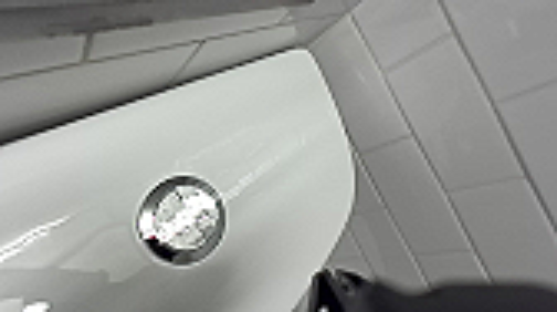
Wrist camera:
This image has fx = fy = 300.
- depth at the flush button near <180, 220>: 8in
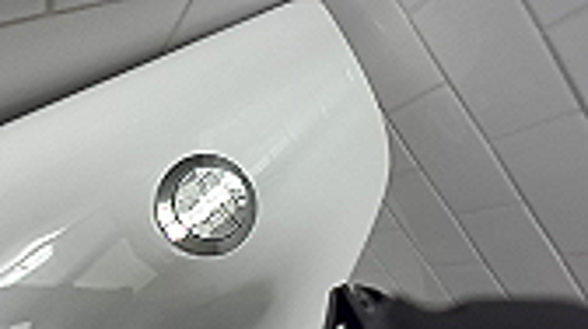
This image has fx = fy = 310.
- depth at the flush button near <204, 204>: 7in
